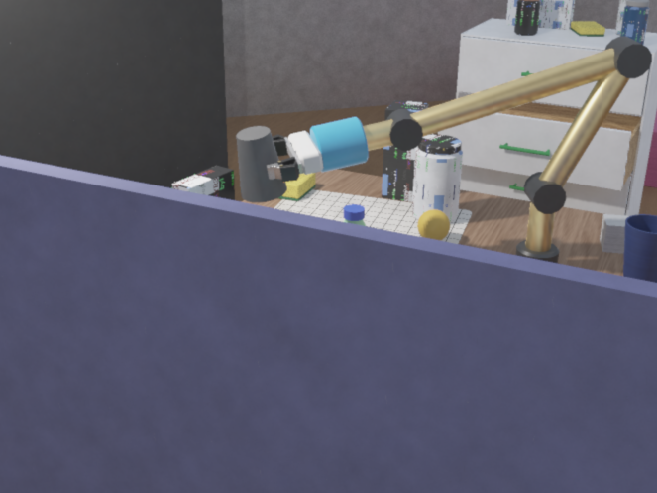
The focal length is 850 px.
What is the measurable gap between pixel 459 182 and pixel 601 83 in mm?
340

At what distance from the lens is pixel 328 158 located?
129.3cm

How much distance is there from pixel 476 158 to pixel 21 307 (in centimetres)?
182.3

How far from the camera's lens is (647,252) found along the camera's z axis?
51.15 inches

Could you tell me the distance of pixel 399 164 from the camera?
1.637 metres

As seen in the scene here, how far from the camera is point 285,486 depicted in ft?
2.316

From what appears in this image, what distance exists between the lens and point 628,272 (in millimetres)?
1336

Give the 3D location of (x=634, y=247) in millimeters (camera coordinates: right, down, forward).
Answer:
(468, 1, 1308)

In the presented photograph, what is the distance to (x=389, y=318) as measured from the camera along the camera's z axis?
59.8 centimetres

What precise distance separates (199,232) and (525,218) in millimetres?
1060

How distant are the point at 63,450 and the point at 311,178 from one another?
37.96 inches

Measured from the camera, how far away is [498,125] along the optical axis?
2.354m

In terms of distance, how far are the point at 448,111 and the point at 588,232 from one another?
408 millimetres

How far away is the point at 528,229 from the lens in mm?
1379

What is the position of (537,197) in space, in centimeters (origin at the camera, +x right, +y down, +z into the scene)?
(32.6, -7.6, 132.9)

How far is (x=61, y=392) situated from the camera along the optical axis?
786 mm

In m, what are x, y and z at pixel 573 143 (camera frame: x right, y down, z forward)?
(0.375, -0.158, 1.306)

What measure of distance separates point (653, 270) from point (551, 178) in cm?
20.8
